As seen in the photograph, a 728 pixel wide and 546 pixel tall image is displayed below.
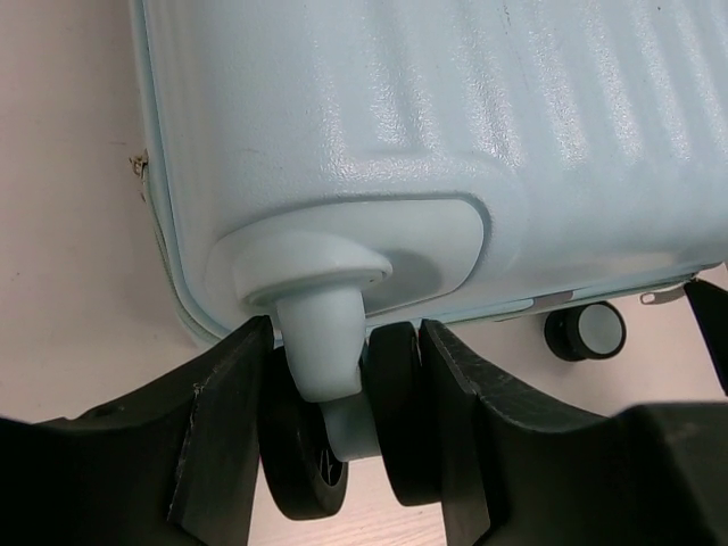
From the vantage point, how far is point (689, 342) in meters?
0.515

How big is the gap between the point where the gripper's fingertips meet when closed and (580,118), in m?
0.108

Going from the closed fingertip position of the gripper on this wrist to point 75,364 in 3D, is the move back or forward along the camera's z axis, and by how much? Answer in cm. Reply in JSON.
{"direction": "forward", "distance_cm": 13.6}

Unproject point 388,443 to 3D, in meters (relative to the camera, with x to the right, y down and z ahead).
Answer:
(0.006, 0.047, 0.126)

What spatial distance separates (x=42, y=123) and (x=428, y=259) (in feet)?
1.069

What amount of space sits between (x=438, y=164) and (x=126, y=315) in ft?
0.862

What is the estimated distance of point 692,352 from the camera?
512 millimetres

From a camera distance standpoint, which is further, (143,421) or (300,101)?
(300,101)

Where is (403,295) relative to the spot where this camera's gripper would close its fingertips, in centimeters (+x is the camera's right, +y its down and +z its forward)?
(1.8, -1.1, 0.5)

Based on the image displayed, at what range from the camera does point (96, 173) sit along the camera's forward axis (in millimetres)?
320

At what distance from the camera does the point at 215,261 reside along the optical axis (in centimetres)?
12.5

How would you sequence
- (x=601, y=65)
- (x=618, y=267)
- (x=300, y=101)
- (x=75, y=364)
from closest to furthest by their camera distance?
(x=300, y=101) < (x=601, y=65) < (x=618, y=267) < (x=75, y=364)

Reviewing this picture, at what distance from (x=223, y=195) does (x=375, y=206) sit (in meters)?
0.040

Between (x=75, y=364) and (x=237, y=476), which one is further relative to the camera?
(x=75, y=364)

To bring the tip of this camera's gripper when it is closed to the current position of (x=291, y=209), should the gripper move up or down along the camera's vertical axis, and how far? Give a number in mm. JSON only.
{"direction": "up", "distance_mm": 34}

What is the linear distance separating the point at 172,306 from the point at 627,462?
1.051 ft

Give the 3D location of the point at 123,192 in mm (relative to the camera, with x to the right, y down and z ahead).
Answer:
(-179, -63, 323)

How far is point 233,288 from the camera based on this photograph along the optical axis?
12.8 cm

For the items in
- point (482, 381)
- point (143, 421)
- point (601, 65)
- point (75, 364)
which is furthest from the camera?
point (75, 364)

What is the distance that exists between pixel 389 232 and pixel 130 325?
0.816ft

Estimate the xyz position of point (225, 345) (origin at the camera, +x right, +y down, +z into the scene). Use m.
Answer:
(-0.037, 0.017, 0.116)

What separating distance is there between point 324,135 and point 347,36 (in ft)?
0.105

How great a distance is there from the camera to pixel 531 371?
418mm

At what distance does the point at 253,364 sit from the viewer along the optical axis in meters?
0.120

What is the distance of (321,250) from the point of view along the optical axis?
0.120 m

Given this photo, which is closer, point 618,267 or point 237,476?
point 237,476

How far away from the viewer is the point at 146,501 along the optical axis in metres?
0.065
